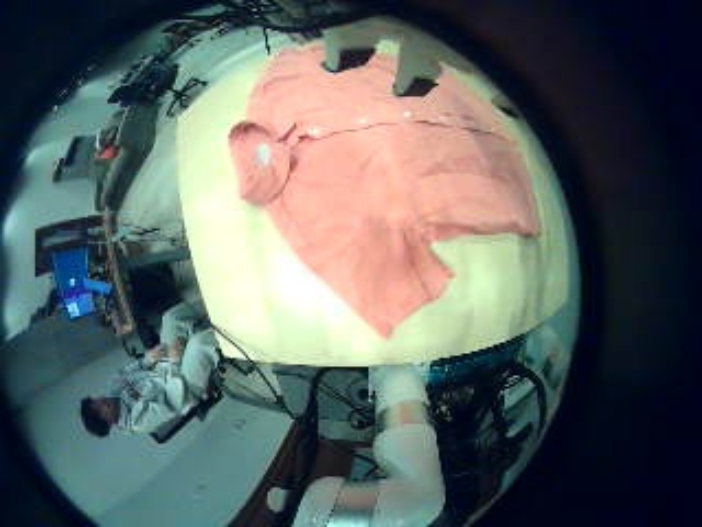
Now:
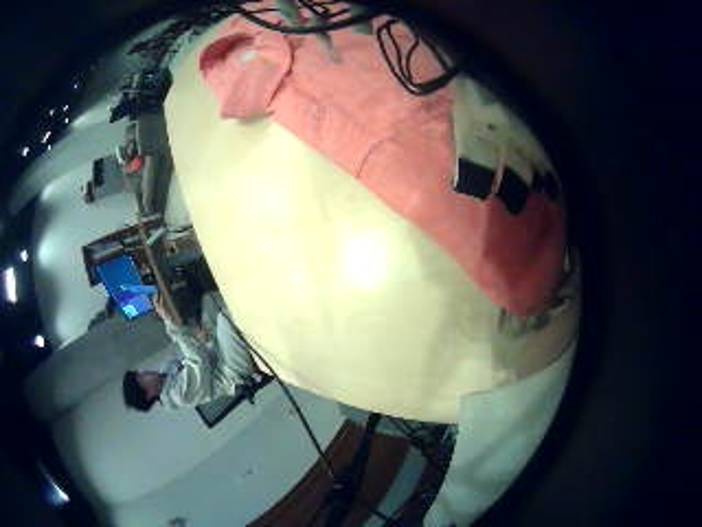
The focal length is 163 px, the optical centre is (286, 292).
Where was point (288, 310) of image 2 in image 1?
[262, 298]
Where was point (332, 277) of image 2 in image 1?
[290, 278]
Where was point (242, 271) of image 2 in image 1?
[232, 273]
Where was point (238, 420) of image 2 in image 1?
[187, 436]
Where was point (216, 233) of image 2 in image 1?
[215, 246]
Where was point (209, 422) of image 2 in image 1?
[159, 439]
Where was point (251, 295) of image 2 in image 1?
[235, 290]
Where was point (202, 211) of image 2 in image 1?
[205, 229]
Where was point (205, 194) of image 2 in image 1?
[212, 218]
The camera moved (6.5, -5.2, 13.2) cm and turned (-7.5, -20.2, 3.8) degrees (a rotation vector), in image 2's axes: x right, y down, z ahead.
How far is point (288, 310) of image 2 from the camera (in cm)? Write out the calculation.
Match in image 1: (262, 298)
Lens distortion: small
Corrected for the turn = (262, 298) rotated by (7.5, 20.2, -3.8) degrees = (320, 276)
Parallax in y = 276 - 310 = -34 px
Pixels from centre = 276 - 292 = -16 px
Depth = (focal length * move down - pixels from centre * move ahead) / parallax = (163 * (-5.2) - (-16) * 13.2) / (-34) = (-847.6 - (-211.2)) / (-34) = -636.4 / (-34) = 18.7 cm
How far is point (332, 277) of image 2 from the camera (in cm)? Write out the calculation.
Match in image 1: (290, 278)
Lens distortion: small
Corrected for the turn = (290, 278) rotated by (7.5, 20.2, -3.8) degrees = (350, 252)
Parallax in y = 252 - 277 = -25 px
Pixels from centre = 252 - 292 = -40 px
Depth = (focal length * move down - pixels from centre * move ahead) / parallax = (163 * (-5.2) - (-40) * 13.2) / (-25) = (-847.6 - (-528)) / (-25) = -319.6 / (-25) = 12.8 cm
